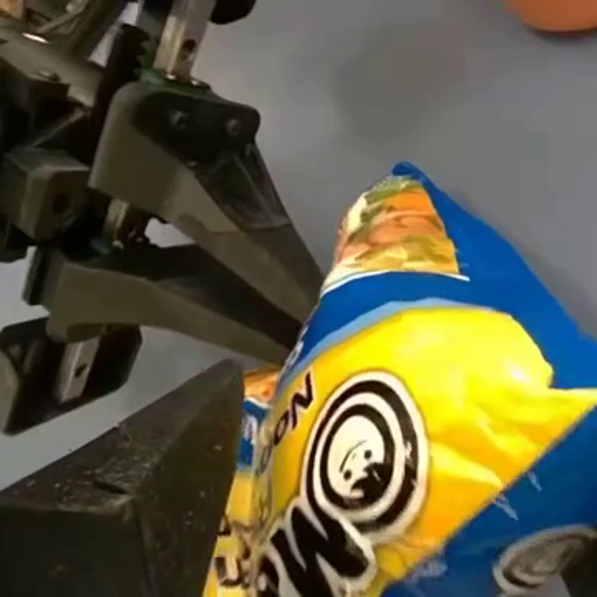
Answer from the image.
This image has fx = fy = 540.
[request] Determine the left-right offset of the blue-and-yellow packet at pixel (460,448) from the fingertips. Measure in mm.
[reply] Right 6 mm
